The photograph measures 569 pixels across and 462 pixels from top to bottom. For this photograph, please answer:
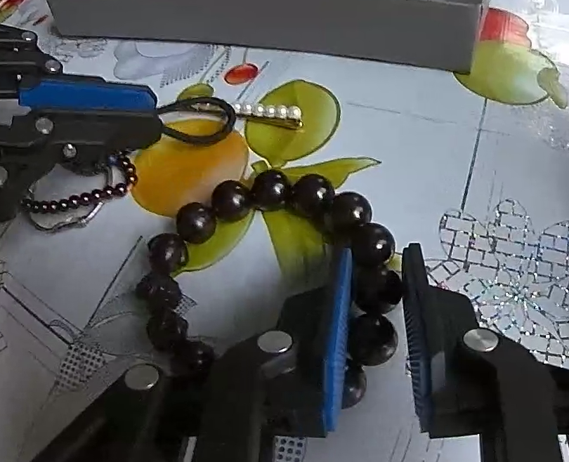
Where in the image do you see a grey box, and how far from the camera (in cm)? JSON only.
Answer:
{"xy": [266, 18], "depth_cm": 19.7}

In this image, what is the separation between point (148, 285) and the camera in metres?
0.14

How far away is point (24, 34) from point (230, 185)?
124 millimetres

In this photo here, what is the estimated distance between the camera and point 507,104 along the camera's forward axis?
0.16m

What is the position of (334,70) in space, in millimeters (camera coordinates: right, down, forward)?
(22, -77, 196)

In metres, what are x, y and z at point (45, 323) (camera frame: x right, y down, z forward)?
(-0.095, 0.040, 0.150)

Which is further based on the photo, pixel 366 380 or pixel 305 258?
pixel 305 258

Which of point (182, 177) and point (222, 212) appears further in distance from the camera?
point (182, 177)

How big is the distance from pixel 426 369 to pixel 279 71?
0.17 metres

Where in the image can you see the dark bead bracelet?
(266, 250)

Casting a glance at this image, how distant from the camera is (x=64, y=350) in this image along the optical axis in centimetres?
14.3

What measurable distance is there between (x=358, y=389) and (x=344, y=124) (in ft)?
0.35

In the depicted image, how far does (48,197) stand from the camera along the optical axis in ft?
0.61

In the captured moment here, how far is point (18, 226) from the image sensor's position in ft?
0.59

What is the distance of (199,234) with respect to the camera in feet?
0.49

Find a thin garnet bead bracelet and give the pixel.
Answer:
[76,197]

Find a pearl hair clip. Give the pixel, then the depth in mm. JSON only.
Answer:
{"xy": [270, 114], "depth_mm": 183}

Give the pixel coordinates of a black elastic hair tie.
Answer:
(199,120)

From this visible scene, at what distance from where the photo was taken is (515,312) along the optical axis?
0.12 m

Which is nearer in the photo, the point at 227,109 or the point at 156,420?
the point at 156,420

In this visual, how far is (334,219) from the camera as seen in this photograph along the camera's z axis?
5.52 inches

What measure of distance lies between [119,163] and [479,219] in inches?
5.94
